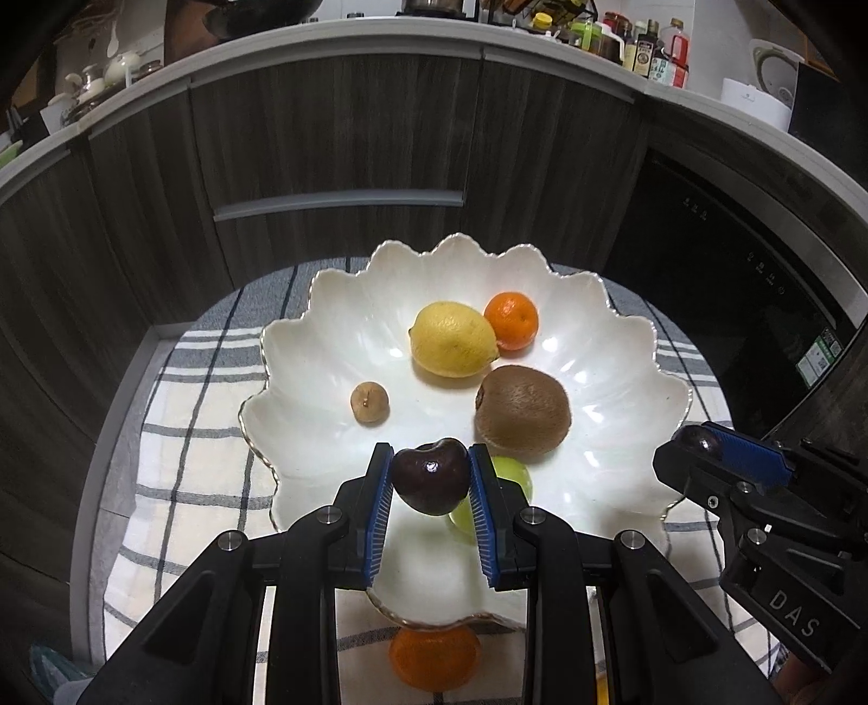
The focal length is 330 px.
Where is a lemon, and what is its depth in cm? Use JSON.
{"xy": [453, 341], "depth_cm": 22.0}
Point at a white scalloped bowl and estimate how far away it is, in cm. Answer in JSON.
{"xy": [598, 480], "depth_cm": 20.4}
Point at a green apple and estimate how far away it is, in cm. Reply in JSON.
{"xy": [508, 468], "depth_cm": 16.3}
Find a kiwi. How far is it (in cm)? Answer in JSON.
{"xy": [522, 407], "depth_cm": 18.8}
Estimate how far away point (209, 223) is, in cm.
61.6
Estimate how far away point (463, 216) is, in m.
0.707
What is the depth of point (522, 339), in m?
0.257
